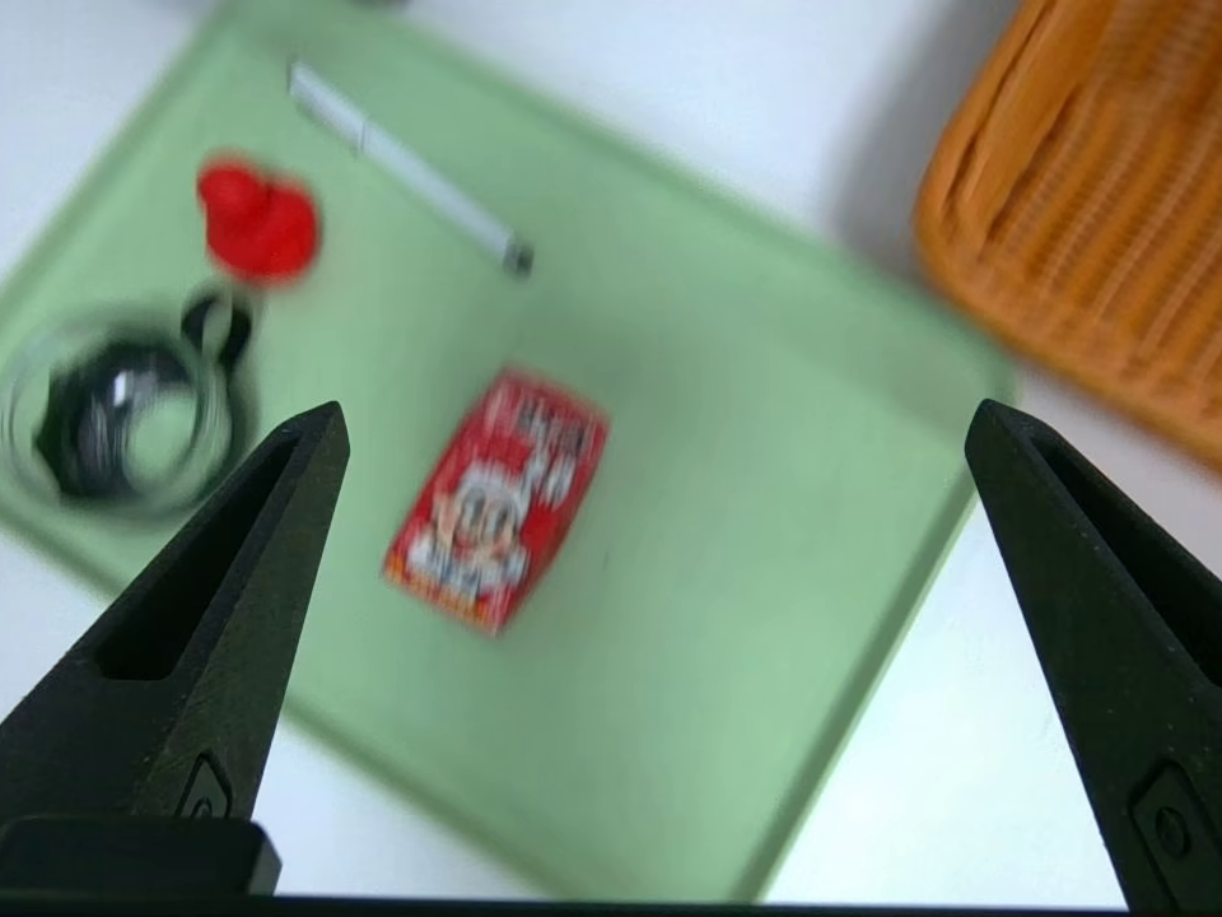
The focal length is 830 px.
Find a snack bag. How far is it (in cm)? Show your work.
Position in the image: (500, 498)
Opposite edges: (440, 607), (562, 390)
Span in the image = sqrt((562 - 440)**2 + (607 - 390)**2) = 249 px
Actual span ~ 9.0 cm
Depth = focal length * actual span / span in the image = 830 * 9.0 / 249 = 30.0 cm
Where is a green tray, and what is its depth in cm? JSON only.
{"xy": [619, 736], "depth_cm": 30.9}
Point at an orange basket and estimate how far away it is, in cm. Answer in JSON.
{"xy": [1156, 186], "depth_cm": 33.7}
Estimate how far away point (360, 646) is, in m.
0.318
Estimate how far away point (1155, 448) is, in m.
0.324
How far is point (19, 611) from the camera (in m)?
0.326
